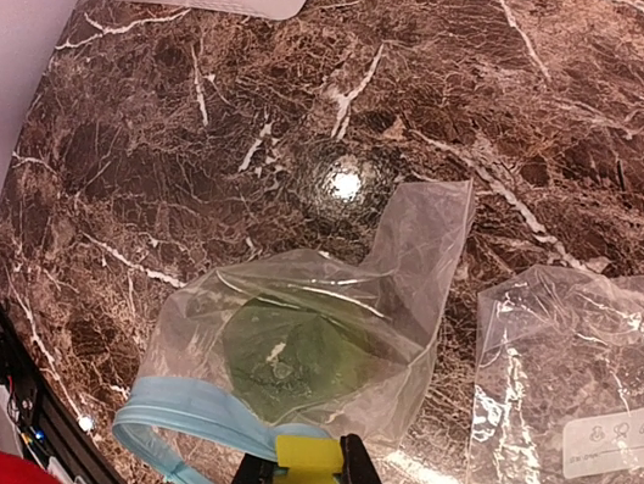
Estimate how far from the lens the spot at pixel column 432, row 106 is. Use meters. 0.231 meters.
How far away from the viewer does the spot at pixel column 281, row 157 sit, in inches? 10.7 inches.
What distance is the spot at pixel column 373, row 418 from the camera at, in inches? 8.1 inches.
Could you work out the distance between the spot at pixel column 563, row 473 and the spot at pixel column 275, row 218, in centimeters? 23.2 centimeters.
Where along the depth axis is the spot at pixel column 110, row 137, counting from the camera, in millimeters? 358 millimeters.
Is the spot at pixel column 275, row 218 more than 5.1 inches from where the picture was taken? Yep.
